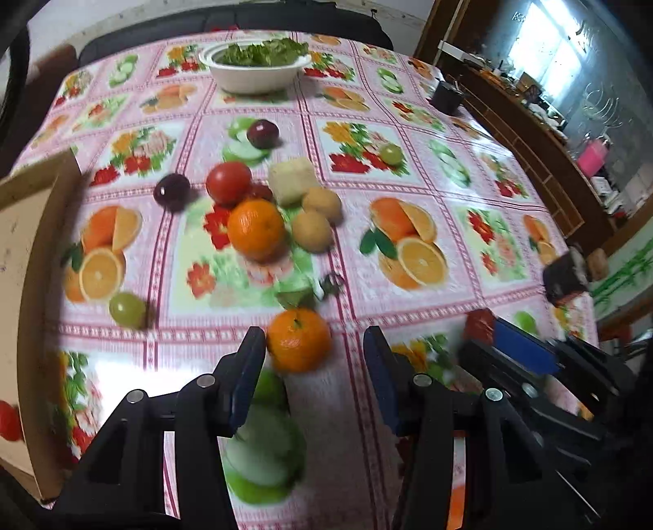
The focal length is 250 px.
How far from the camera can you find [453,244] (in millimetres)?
201

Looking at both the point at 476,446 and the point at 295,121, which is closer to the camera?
the point at 476,446

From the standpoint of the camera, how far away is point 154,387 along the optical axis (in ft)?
0.362

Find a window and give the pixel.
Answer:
(547, 53)

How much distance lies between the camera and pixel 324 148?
0.229 meters

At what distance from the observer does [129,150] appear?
0.620 ft

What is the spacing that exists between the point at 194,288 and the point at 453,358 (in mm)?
180

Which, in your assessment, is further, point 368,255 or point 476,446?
point 368,255

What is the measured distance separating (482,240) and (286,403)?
0.230 metres

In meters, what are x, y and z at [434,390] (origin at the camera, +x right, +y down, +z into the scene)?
(0.040, 0.041, 0.070)

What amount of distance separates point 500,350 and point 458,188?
201mm

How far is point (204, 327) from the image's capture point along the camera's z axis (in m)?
0.134

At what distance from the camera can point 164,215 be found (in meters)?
0.164

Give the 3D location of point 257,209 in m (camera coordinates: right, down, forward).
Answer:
(-0.032, -0.033, 0.141)

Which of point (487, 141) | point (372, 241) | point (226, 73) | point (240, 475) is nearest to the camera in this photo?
point (240, 475)

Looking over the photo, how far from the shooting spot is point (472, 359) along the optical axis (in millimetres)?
103

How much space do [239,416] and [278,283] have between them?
3.71 inches

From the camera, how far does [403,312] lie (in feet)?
0.529
